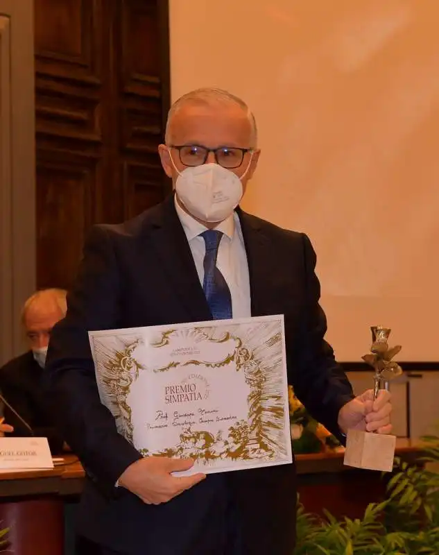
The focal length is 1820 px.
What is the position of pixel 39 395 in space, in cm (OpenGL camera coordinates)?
(-79, -52, -797)

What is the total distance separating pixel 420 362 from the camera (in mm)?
10305

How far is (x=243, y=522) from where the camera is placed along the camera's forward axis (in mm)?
3217

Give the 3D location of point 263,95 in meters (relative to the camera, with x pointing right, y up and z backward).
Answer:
(0.24, 1.00, -9.95)

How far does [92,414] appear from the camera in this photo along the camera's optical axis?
3.09 metres

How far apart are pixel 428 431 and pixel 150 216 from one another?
6.89 meters

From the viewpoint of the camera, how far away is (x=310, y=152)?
33.4ft

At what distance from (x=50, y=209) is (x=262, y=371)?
6.85 m

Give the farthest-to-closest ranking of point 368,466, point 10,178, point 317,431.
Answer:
point 10,178 > point 317,431 > point 368,466

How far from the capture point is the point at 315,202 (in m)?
10.2

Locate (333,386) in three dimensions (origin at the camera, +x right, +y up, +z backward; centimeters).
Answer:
(23, -22, -358)

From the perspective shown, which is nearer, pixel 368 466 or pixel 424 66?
pixel 368 466

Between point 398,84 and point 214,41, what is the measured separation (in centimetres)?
133

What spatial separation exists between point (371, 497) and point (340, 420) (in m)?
3.69

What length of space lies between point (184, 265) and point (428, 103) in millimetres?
7433

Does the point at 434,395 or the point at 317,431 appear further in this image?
the point at 434,395

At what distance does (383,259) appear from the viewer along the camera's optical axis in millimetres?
10391

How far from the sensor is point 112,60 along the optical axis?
1044cm

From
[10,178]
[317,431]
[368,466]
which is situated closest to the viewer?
[368,466]

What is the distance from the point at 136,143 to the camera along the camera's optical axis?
10.6m

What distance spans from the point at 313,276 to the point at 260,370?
1.43 feet

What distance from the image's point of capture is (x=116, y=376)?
316 centimetres
